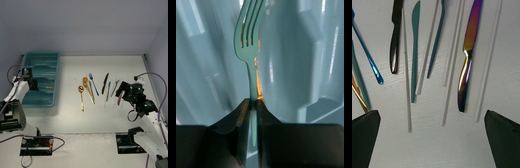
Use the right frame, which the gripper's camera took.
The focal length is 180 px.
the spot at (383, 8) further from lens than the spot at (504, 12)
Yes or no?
yes
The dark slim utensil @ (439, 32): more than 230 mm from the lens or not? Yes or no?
yes
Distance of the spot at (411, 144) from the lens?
315 mm
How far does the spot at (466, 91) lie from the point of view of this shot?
291 mm
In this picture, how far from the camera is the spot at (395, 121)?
326 mm
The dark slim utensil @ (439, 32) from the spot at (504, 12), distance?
108 mm
